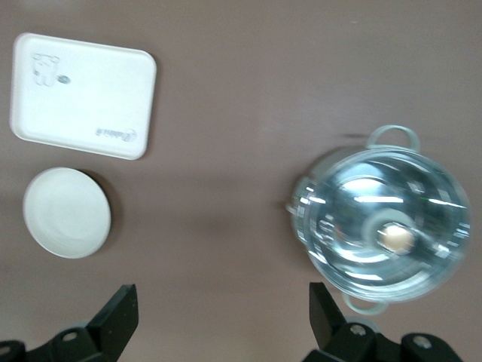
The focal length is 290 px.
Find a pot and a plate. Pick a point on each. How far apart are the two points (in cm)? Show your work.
Pot: pixel (385, 222), depth ≈ 41.7 cm
Plate: pixel (65, 207), depth ≈ 65.1 cm
Gap in the image plane ≈ 60.4 cm
Depth gap = 65.1 - 41.7 = 23.4 cm
Total distance = √(gap in the image plane² + depth gap²) = √(60.4² + 23.4²) = 64.8 cm
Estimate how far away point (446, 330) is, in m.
0.582
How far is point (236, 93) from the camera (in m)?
0.579
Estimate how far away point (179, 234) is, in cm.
62.8
